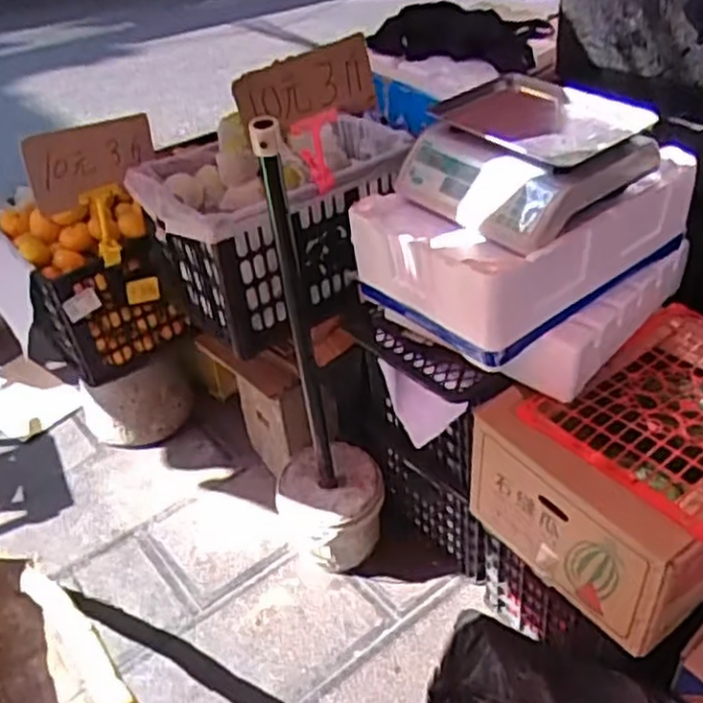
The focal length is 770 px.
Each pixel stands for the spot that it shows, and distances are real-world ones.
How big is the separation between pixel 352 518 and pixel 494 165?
2.383 feet

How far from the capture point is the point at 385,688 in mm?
1440

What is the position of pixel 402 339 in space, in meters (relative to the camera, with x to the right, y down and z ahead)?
(0.092, -0.021, 1.386)

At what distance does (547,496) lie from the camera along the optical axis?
45.27 inches

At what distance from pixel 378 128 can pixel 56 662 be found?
1250 mm

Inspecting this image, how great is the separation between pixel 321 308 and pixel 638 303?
1.945 ft

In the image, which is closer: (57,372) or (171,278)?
(171,278)

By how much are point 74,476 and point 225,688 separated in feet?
2.480

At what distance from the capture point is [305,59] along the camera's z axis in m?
1.137

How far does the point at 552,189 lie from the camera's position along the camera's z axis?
1173 mm

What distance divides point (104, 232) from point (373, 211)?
1.831 ft

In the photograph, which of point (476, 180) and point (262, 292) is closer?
point (476, 180)

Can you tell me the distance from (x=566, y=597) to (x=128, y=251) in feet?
3.453

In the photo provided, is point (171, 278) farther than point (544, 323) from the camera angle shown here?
Yes

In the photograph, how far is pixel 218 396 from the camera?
7.064 feet

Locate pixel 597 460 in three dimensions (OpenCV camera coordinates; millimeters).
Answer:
(371, 165, 1149)

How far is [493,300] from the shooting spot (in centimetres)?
110.9

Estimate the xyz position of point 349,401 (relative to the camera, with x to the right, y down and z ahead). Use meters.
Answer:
(-0.004, 0.105, 1.613)

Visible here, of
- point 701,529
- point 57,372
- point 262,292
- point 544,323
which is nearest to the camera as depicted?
point 701,529

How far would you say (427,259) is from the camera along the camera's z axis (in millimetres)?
1199

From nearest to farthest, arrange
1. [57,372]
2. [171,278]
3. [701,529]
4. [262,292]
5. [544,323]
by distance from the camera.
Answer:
[701,529], [544,323], [262,292], [171,278], [57,372]

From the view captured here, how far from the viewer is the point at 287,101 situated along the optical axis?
4.041ft

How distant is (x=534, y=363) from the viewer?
1199 millimetres
